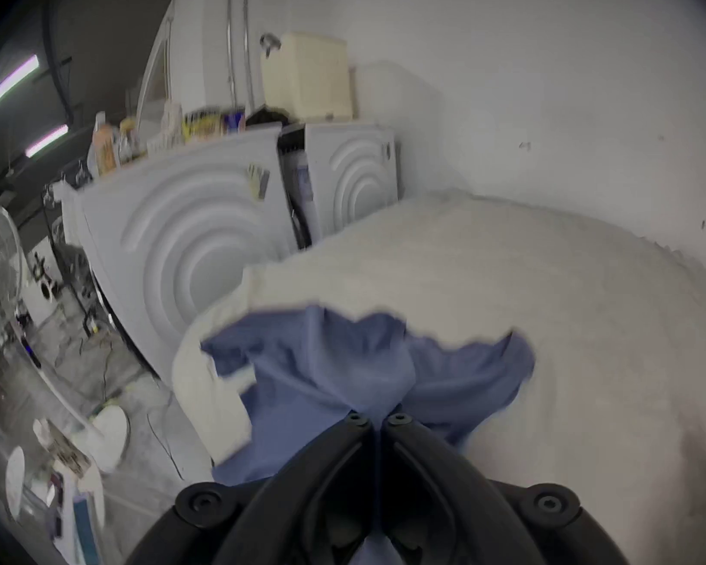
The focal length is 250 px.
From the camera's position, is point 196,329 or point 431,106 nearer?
point 196,329

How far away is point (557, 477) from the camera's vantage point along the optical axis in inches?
4.88

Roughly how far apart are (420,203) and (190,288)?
2.631 ft

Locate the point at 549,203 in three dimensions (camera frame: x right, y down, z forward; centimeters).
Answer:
(84.1, -36.1, 80.8)

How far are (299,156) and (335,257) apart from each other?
1.339 feet

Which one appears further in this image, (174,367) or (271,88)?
(271,88)

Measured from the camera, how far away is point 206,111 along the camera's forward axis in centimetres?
50.3

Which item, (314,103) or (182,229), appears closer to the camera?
(182,229)

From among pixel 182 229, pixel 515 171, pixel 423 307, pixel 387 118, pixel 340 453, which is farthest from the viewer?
pixel 387 118

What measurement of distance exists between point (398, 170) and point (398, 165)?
2.8 cm

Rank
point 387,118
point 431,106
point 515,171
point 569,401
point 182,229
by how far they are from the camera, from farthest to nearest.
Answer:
point 387,118 → point 431,106 → point 515,171 → point 182,229 → point 569,401

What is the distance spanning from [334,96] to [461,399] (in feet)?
4.194

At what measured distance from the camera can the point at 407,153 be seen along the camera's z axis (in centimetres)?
117.1

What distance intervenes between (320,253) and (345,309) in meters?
0.233

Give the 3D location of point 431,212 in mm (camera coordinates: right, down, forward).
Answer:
(256, -236, 769)

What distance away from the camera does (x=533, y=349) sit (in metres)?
0.256

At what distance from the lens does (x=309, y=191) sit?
0.776 metres

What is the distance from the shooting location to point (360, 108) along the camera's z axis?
119.8cm

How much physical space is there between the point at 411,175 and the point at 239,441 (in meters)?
1.320

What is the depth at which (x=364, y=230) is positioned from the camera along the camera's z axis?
26.53 inches

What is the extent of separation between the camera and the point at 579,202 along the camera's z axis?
702 mm

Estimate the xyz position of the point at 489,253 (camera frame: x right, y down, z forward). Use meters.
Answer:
(0.299, -0.068, 0.485)

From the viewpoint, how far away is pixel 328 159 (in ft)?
2.489
